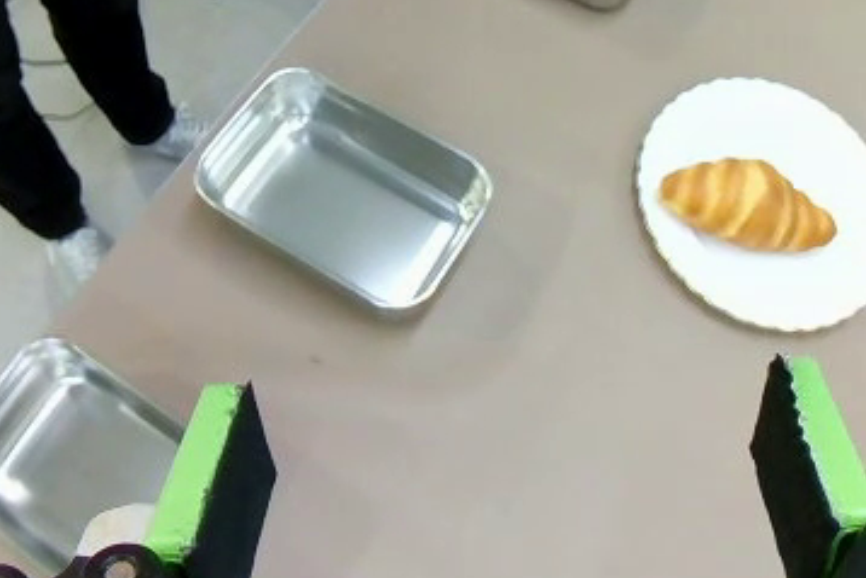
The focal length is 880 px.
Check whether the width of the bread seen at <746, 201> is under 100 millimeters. Yes
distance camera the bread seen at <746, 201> I'd estimate 62.3 centimeters.
